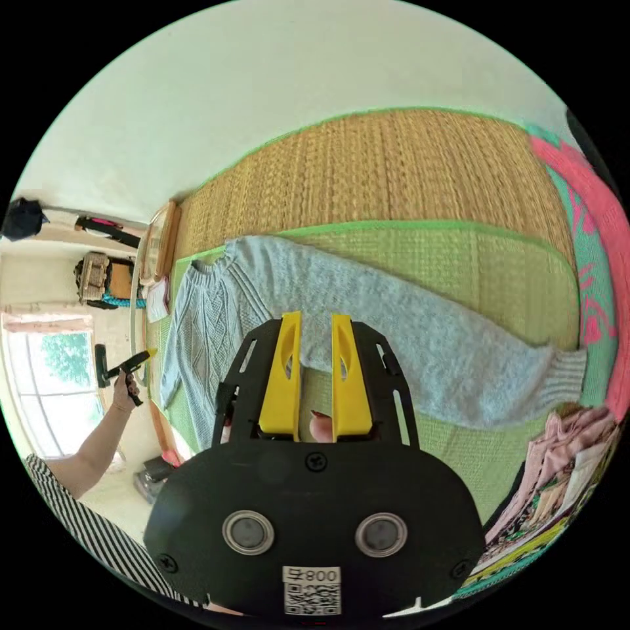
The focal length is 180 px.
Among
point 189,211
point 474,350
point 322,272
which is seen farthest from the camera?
point 189,211

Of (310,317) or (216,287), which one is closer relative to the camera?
(310,317)

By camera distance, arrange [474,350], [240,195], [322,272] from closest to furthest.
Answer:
[474,350], [322,272], [240,195]

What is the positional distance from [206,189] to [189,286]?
14.65 inches

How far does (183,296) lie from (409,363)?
663 millimetres

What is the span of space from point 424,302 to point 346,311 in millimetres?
118

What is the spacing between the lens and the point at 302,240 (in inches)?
12.64

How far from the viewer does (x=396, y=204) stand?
245 millimetres

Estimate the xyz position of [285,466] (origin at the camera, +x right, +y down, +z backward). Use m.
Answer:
(-0.009, 0.042, -0.043)

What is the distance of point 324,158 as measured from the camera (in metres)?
0.291

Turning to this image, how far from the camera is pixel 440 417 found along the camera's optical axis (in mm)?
217

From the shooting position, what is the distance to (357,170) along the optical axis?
26.5 cm

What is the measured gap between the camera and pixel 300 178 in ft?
1.046

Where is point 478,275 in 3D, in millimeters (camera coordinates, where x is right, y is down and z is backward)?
(223, -62, -195)

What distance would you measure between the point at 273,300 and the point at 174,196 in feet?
2.621

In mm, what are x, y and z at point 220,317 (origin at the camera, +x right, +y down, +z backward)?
(-243, -6, -423)

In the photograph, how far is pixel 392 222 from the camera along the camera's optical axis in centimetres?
24.8

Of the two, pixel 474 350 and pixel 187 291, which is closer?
pixel 474 350

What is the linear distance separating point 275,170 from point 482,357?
54.7cm

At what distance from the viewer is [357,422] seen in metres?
0.062

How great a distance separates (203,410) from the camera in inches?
19.36

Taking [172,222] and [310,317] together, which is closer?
[310,317]

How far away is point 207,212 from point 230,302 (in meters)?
0.372
